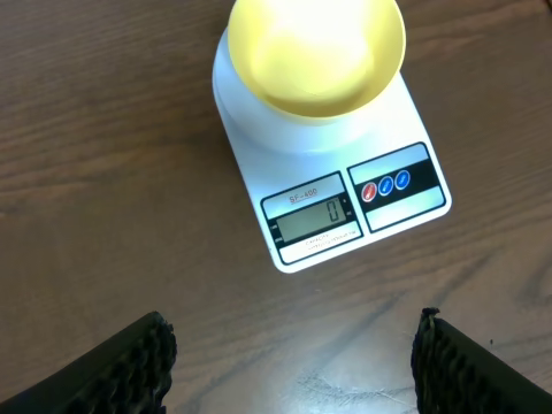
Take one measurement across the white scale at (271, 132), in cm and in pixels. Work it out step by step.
True span ≈ 15.0 cm
Opposite edges: (237, 161), (410, 98)
Span in pixels = √((410 - 237)² + (161 - 98)²) = 184 px
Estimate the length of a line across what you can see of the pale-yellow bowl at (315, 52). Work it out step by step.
True span ≈ 11.4 cm
Opposite edges: (231, 59), (403, 59)
Span in pixels = 403 - 231 = 172 px
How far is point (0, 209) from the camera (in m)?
0.308
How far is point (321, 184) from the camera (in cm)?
29.4
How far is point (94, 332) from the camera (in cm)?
29.3
